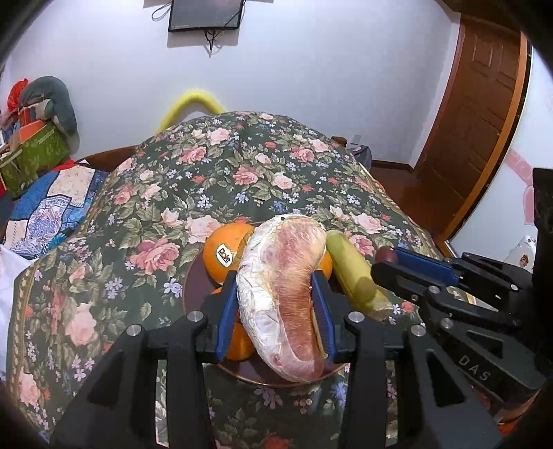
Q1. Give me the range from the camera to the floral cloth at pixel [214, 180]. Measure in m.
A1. It's roughly 0.343 m from the lens.

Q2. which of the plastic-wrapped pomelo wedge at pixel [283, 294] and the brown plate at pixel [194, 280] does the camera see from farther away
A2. That would be the brown plate.

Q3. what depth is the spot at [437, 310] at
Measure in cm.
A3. Looks like 7.7 cm.

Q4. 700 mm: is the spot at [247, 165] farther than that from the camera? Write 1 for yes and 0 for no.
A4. 0

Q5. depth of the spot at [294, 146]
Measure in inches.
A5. The depth is 19.1 in.

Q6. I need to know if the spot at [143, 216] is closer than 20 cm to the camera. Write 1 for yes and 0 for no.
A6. 0

